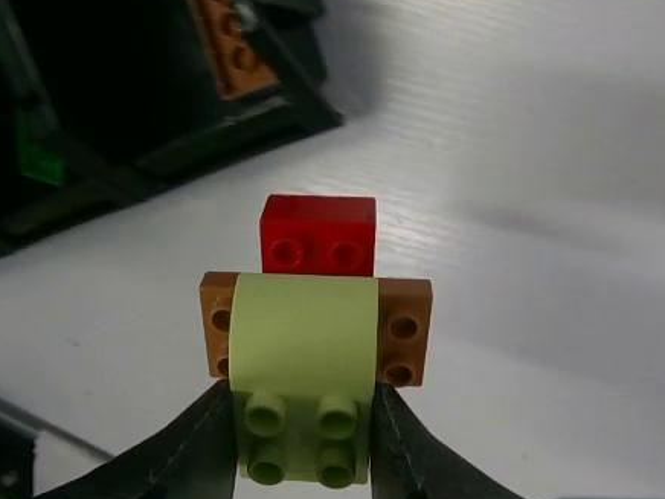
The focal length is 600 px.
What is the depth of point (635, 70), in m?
0.239
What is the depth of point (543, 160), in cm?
26.4
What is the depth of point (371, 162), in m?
0.295
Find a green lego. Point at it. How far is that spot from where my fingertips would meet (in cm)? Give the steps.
Where the fingertips would meet: at (304, 393), depth ≈ 14.9 cm
Green lego: at (302, 330), depth ≈ 13.8 cm
Forward = object depth - fingertip depth = 13.8 - 14.9 = -1.1 cm
Right of the fingertips ≈ 0.0 cm
Down from the fingertips ≈ -1.6 cm
Distance = √(forward² + right² + down²) = √((-1.1)² + 0.0² + (-1.6)²) = 1.9 cm
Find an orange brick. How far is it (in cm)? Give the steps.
Location: (403, 298)
Edges: (403, 385), (405, 280)
Size in pixels = √((405 - 403)² + (385 - 280)²) = 105 px
Real size ≈ 3.0 cm
Depth = focal length · real size / size in pixels = 600 · 3.0 / 105 = 17.1 cm
